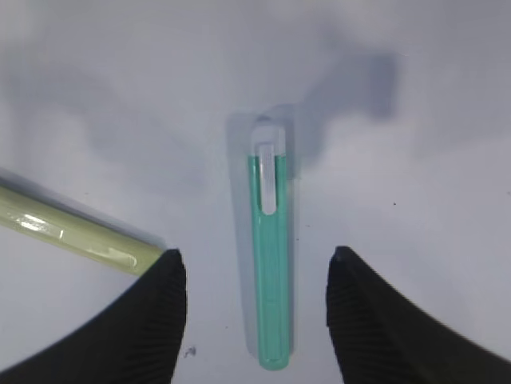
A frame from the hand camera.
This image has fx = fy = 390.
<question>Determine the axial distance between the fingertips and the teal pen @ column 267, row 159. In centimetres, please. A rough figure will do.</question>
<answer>4 centimetres</answer>
